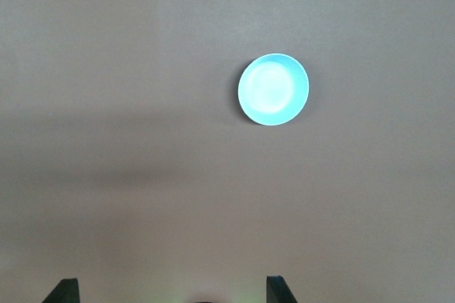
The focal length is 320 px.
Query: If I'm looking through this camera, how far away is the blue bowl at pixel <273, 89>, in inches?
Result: 22.6
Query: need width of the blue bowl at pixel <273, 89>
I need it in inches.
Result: 4.8
